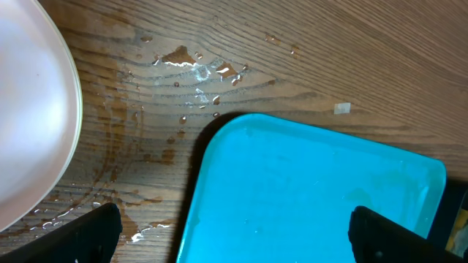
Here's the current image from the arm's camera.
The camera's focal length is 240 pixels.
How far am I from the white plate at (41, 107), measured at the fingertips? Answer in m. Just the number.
0.148
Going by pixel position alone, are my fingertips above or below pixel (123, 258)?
above
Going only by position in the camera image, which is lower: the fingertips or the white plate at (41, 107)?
the fingertips
